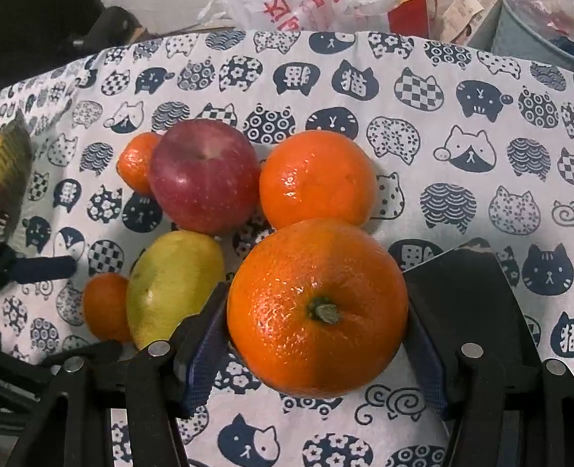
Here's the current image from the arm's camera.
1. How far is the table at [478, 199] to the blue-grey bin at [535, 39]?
43.5 centimeters
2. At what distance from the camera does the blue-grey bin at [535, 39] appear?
31.3 centimeters
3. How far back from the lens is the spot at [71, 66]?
30.9 centimeters
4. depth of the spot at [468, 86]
18.8 centimeters
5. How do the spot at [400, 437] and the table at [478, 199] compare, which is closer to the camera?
the spot at [400, 437]
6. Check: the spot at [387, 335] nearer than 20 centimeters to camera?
yep
